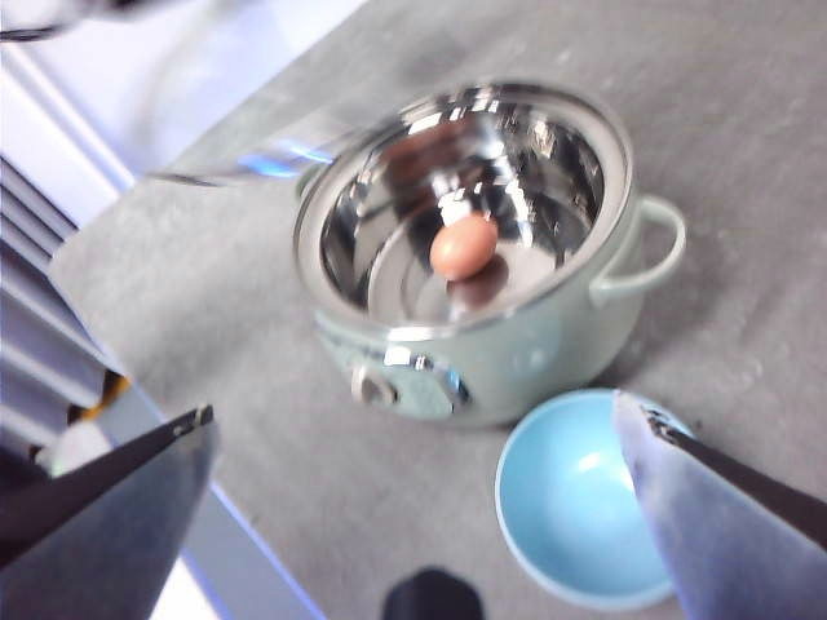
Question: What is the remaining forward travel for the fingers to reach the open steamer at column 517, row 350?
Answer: It's 20.2cm.

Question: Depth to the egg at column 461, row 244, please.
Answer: 43.7cm, roughly.

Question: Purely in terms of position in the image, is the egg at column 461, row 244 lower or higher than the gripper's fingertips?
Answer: The egg at column 461, row 244 is higher in the image.

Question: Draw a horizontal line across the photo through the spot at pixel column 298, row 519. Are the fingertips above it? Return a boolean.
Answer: True.

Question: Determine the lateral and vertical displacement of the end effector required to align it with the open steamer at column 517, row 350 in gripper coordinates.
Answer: Go 5.7cm to the right and 7.8cm down.

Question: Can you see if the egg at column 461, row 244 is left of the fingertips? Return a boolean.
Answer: False

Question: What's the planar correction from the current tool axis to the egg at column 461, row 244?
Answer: It's 2.9cm to the right and 4.1cm down in the gripper's frame.

